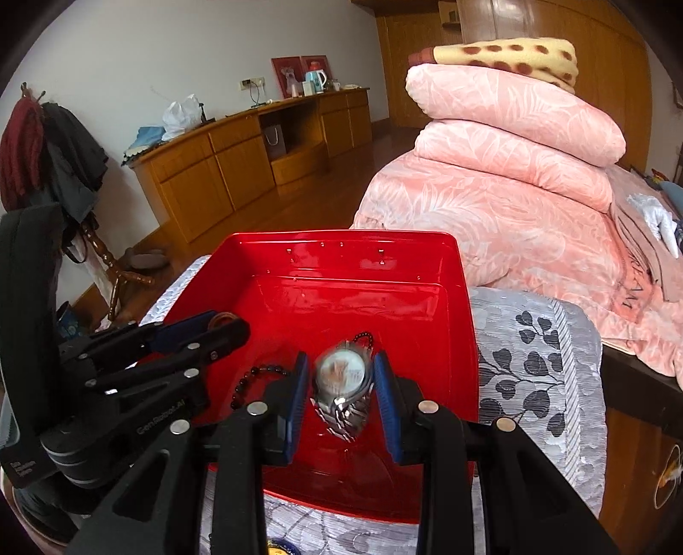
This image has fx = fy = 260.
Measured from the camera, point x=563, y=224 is 428 mm away.
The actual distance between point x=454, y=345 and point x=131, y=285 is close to 1771 mm.
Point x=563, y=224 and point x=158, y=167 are 1665 mm apart.
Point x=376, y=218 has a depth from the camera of 670 mm.
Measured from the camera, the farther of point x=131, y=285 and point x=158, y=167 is point x=131, y=285.
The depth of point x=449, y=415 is 72 mm.
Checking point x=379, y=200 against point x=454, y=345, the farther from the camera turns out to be point x=379, y=200.
